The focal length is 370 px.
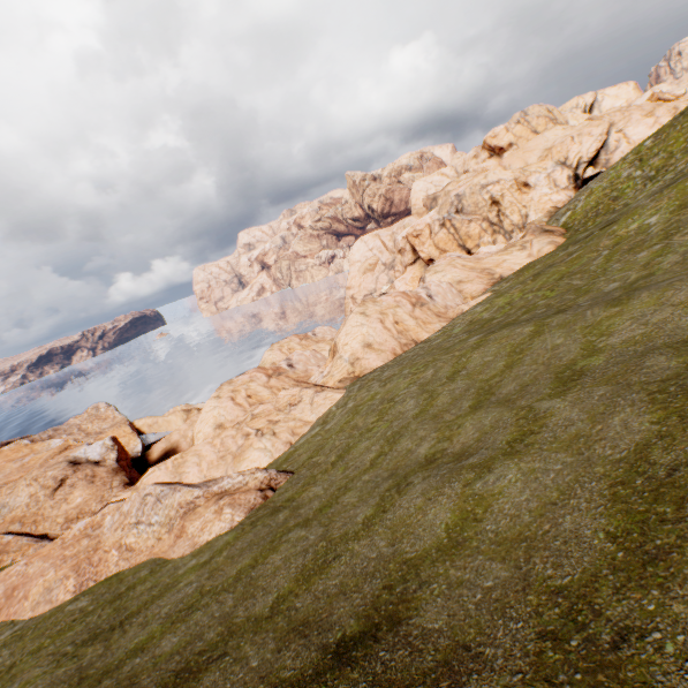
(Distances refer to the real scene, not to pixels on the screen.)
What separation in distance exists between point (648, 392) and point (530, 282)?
82.5 feet

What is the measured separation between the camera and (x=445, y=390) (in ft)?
56.1

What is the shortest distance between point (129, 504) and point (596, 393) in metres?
21.9

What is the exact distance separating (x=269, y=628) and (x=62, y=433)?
73.7 m

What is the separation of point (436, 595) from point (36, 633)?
16.9 meters

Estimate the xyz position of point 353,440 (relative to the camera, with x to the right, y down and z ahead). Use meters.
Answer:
(0.44, 4.83, 18.47)

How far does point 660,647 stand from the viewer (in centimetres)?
357

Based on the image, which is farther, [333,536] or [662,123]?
[662,123]

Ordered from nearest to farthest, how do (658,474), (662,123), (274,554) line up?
(658,474)
(274,554)
(662,123)

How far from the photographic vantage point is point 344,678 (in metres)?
4.99

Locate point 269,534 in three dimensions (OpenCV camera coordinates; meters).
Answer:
(-2.64, 6.67, 12.98)

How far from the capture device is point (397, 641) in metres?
5.42

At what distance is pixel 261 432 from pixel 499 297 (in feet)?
76.0

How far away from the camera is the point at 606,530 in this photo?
17.6ft

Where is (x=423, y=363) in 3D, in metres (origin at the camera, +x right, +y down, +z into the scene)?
(4.80, 1.19, 22.44)

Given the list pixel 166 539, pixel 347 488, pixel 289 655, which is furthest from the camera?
pixel 166 539

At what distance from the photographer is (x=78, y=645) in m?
11.3

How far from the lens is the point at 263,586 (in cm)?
950

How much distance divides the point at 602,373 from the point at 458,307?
2892 cm

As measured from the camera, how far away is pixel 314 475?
17238mm

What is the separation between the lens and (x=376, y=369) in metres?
31.3

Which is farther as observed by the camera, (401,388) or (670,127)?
(670,127)
